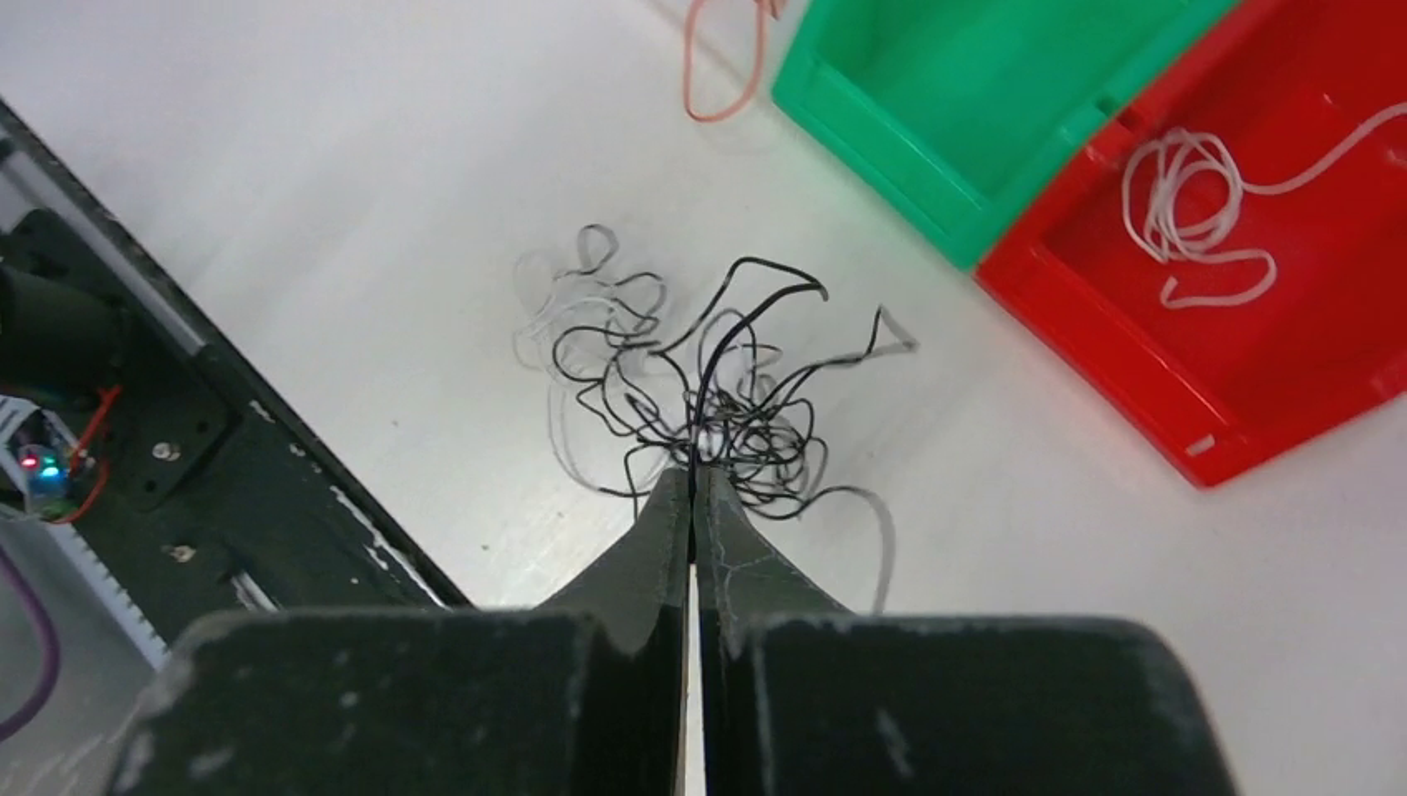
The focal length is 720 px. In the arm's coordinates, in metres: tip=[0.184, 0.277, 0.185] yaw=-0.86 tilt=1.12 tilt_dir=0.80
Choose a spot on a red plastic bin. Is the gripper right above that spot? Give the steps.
Red plastic bin: pixel (1233, 380)
Spot straight below the gripper: (770, 523)
Offset right in the image ≈ 0.187 m
Offset up in the image ≈ 0.054 m
Image right, in the arm's axes = (cos(yaw), sin(yaw)) = (cos(-0.86), sin(-0.86)) = (0.652, -0.758)
Image up, in the arm's axes = (-sin(yaw), cos(yaw)) = (0.758, 0.652)
Move = offset right · image right + offset up · image up = 0.187 · (0.652, -0.758) + 0.054 · (0.758, 0.652) = (0.163, -0.107) m
New position = tip + move = (0.184, 0.277) + (0.163, -0.107) = (0.347, 0.170) m
Distance to move = √(0.163² + (-0.107)²) = 0.195 m
Lined up (within 0.02 m)? 0.195 ≥ 0.02, so no
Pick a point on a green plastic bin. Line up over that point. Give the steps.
Green plastic bin: pixel (954, 92)
Spot straight below the gripper: (770, 523)
Offset right in the image ≈ 0.092 m
Offset up in the image ≈ 0.198 m
Image right, in the arm's axes = (cos(yaw), sin(yaw)) = (cos(-0.86), sin(-0.86)) = (0.652, -0.758)
Image up, in the arm's axes = (-sin(yaw), cos(yaw)) = (0.758, 0.652)
Move = offset right · image right + offset up · image up = 0.092 · (0.652, -0.758) + 0.198 · (0.758, 0.652) = (0.210, 0.059) m
New position = tip + move = (0.184, 0.277) + (0.210, 0.059) = (0.394, 0.336) m
Distance to move = √(0.210² + 0.059²) = 0.218 m
Lined up already (within 0.02 m)? 0.218 ≥ 0.02, so no
